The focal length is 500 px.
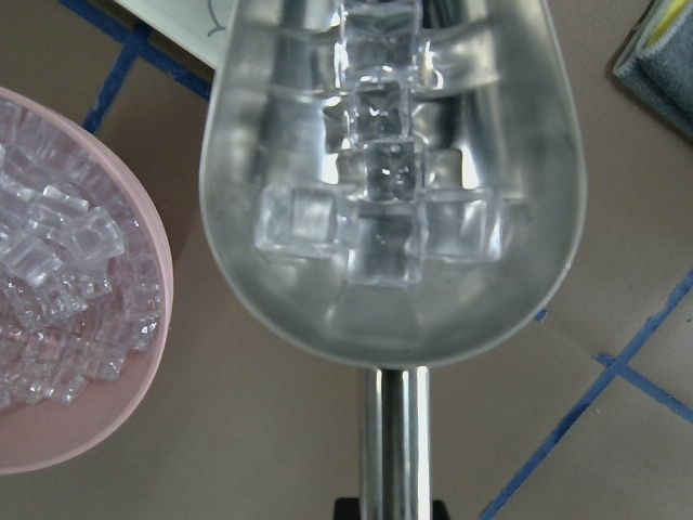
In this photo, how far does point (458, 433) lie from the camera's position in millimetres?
381

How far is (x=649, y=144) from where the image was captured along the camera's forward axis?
1.083ft

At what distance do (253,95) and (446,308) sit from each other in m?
0.084

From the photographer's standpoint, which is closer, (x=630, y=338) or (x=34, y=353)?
(x=34, y=353)

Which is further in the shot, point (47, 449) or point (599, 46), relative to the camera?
point (599, 46)

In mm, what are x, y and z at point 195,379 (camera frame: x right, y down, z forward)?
(-109, 87, 358)

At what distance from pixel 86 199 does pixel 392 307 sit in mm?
205

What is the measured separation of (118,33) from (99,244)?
0.426 ft

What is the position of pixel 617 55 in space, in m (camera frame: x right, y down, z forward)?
(0.170, -0.128, 0.315)

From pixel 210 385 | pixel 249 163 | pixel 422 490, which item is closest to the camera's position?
pixel 422 490

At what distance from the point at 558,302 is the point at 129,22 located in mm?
333

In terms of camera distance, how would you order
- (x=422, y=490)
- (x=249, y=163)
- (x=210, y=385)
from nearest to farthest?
(x=422, y=490), (x=249, y=163), (x=210, y=385)

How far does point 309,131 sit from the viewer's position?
5.94 inches

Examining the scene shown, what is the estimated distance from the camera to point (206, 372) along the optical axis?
0.357 m

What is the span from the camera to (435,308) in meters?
0.128

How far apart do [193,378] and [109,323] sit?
0.083 metres

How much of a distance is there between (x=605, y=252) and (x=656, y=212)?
0.043 m

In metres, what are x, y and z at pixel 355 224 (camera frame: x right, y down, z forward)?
(0.002, -0.009, 0.135)

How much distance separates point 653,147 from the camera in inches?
13.02

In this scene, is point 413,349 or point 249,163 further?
point 249,163

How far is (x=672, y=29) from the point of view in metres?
0.294

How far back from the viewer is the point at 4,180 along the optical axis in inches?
10.28

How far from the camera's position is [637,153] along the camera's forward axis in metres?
0.331
